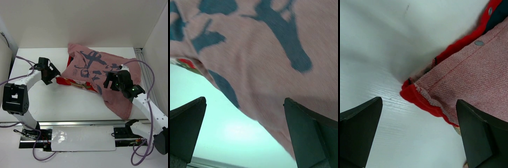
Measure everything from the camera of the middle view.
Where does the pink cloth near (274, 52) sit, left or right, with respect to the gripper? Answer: For the pink cloth near (274, 52), it's right.
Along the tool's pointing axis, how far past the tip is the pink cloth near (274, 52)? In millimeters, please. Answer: About 83 millimeters along the axis.
